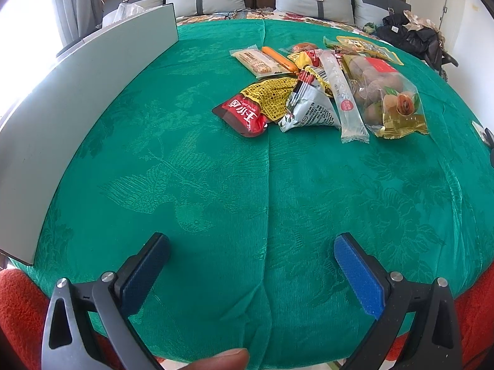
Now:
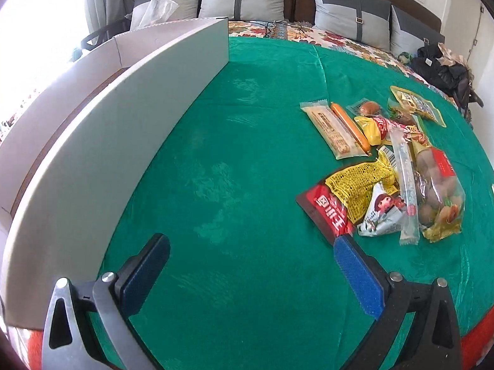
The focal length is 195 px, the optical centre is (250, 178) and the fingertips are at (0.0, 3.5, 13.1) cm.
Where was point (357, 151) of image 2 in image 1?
[279, 70]
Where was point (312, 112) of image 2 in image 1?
[239, 54]
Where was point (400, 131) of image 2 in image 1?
[328, 50]
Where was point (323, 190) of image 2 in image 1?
[237, 97]
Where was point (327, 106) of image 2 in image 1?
[256, 49]
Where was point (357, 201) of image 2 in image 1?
[275, 101]
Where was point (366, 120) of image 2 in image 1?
[298, 54]
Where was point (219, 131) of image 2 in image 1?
[157, 83]
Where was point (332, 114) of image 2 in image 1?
[260, 52]
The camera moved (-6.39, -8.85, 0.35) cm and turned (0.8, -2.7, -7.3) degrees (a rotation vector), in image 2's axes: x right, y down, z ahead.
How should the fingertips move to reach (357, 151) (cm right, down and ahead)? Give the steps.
Same point in image 1: (279, 70)
Lens distortion: too large to triangulate
Depth ≈ 20.1 cm
Right of the camera ≈ 12.4 cm
Down from the camera ≈ -3.1 cm
From the fingertips = (right, down, depth) − fingertips = (12.4, -3.1, 20.1) − (0.0, 3.5, 13.1) = (12.4, -6.6, 7.0) cm
Is that point where the fingertips would close? no
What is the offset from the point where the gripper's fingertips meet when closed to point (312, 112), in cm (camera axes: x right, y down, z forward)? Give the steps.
Same point in image 1: (239, 54)
Lens distortion: too large to triangulate
Depth ≈ 23.9 cm
Right of the camera ≈ 8.2 cm
Down from the camera ≈ -8.7 cm
From the fingertips = (right, down, depth) − fingertips = (8.2, -8.7, 23.9) − (0.0, 3.5, 13.1) = (8.2, -12.2, 10.8) cm
Is that point where the fingertips would close? no
